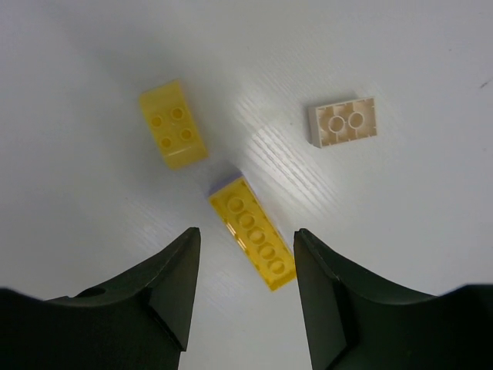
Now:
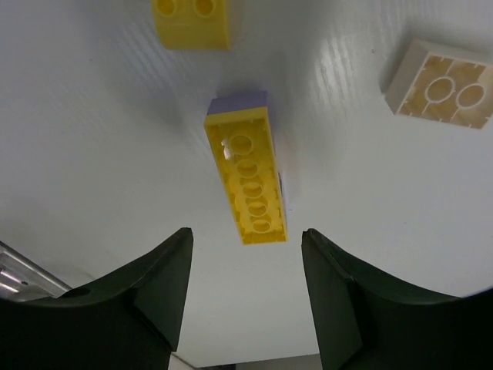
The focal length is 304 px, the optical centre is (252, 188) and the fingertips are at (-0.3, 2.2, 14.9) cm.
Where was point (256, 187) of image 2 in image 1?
[260, 236]
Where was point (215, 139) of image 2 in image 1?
[218, 209]
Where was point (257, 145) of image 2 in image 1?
[247, 201]
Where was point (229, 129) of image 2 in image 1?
[224, 197]
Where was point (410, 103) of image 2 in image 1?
[325, 138]
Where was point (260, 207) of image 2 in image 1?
[271, 253]
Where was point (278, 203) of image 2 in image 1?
[282, 244]
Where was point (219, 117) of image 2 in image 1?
[216, 194]
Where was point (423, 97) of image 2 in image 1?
[330, 132]
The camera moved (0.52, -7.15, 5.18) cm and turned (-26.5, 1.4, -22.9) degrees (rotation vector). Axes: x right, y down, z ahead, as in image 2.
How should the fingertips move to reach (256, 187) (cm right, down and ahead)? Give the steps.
Match in image 1: (260, 236)
Lens distortion: small
With the camera's turn undone = (260, 236) rotated by (26.5, -1.4, 22.9) degrees = (262, 94)
Shift in y = 94 - 187 = -93 px
Pixels from centre = 94 - 188 = -94 px
Depth = (focal length × move down - pixels from centre × move ahead) / shift = (304 × (-7.15) - (-94) × 5.18) / (-93) = (-2173.6 - (-486.92)) / (-93) = -1686.68 / (-93) = 18.1 cm
Right of the camera = (x - centre x) × depth / focal length = (256 - 252) × 18.1 / 304 = 0.2 cm
Down from the camera = (y - centre y) × depth / focal length = (187 - 188) × 18.1 / 304 = -0.1 cm
From the fingertips = (right, down, depth) - fingertips = (0.2, -0.1, 18.1) - (-0.3, 2.2, 14.9) = (0.5, -2.3, 3.2) cm
Between the fingers? no
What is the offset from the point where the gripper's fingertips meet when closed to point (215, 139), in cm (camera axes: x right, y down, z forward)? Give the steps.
Match in image 1: (218, 209)
Lens distortion: small
With the camera's turn undone = (218, 209) rotated by (26.5, -1.4, 22.9) degrees = (231, 47)
Shift in y = 47 - 139 = -92 px
Pixels from centre = 47 - 188 = -141 px
Depth = (focal length × move down - pixels from centre × move ahead) / shift = (304 × (-7.15) - (-141) × 5.18) / (-92) = (-2173.6 - (-730.38)) / (-92) = -1443.22 / (-92) = 15.7 cm
Right of the camera = (x - centre x) × depth / focal length = (215 - 252) × 15.7 / 304 = -1.9 cm
Down from the camera = (y - centre y) × depth / focal length = (139 - 188) × 15.7 / 304 = -2.5 cm
From the fingertips = (right, down, depth) - fingertips = (-1.9, -2.5, 15.7) - (-0.3, 2.2, 14.9) = (-1.6, -4.7, 0.8) cm
Between the fingers? no
